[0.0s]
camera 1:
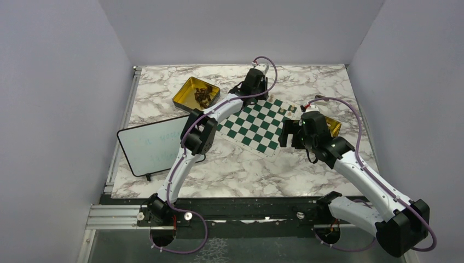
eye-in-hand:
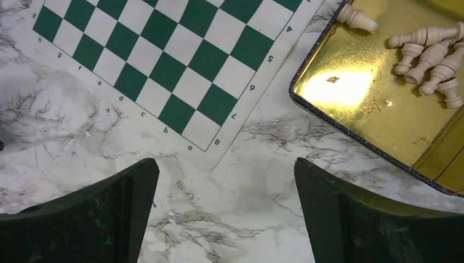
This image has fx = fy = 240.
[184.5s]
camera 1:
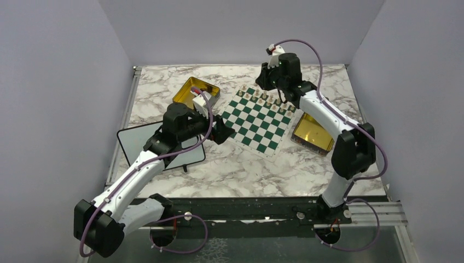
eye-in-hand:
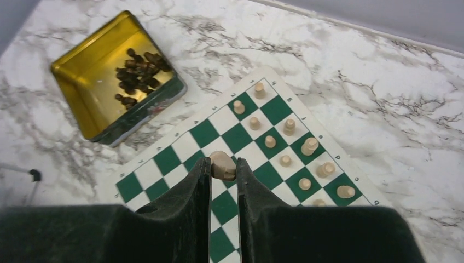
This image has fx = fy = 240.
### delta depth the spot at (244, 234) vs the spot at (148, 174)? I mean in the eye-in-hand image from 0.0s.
From the camera, the spot at (244, 234) is more distant than the spot at (148, 174) by 15.3 cm.

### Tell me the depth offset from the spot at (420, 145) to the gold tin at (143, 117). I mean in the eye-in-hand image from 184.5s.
The gold tin at (143, 117) is more remote from the camera than the spot at (420, 145) by 6.3 cm.

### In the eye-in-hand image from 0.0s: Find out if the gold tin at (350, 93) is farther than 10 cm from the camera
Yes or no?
Yes

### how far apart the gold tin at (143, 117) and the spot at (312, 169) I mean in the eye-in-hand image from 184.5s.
The estimated distance from the spot at (312, 169) to the gold tin at (143, 117) is 27.5 cm.

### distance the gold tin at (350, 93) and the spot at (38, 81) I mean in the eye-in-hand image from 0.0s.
In the real scene, the gold tin at (350, 93) and the spot at (38, 81) are separated by 40.8 cm, point to point.

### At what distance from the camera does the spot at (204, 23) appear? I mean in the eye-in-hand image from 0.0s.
The distance between the lens and the spot at (204, 23) is 27.3 cm.

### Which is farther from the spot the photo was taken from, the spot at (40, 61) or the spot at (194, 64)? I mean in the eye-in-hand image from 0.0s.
Given the spot at (40, 61) and the spot at (194, 64), the farther one from the lens is the spot at (40, 61).

